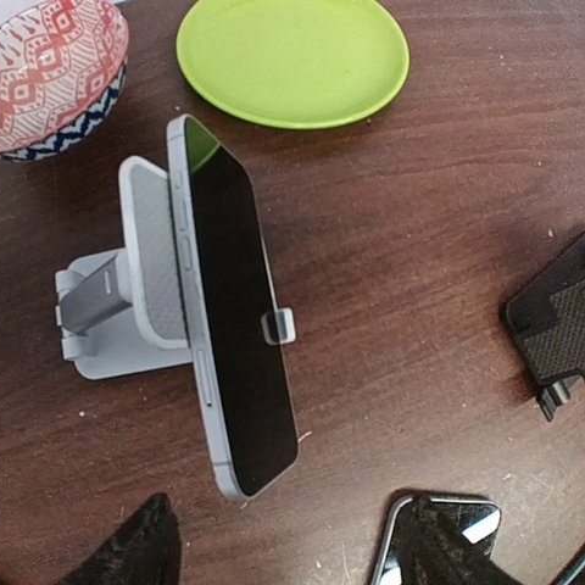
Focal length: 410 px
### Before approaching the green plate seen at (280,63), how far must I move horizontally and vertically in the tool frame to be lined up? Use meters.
left 0.006 m and up 0.132 m

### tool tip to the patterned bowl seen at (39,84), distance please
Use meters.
0.288 m

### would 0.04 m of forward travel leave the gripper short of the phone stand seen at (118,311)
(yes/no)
yes

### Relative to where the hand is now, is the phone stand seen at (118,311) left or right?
left

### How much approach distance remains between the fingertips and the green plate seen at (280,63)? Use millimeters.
216 mm

